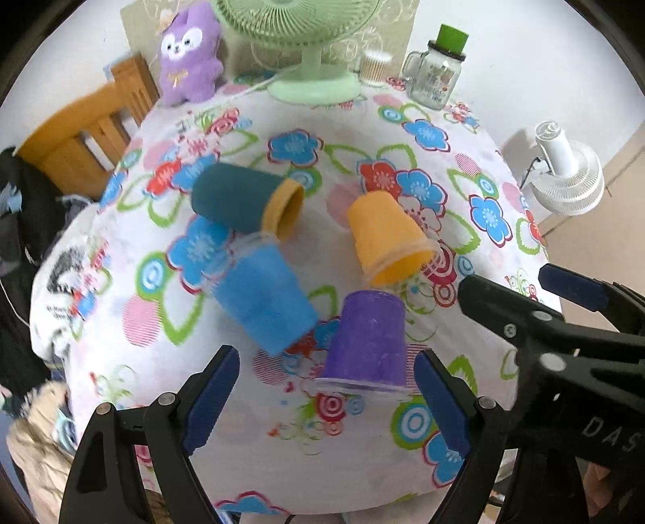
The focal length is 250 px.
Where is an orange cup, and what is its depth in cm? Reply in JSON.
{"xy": [393, 248], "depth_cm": 17.7}
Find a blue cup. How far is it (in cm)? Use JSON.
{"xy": [256, 288], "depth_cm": 16.7}
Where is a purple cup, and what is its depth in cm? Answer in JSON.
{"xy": [368, 352], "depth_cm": 15.6}
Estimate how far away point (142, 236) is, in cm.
24.2
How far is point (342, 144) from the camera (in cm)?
30.3
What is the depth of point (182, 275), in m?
0.230
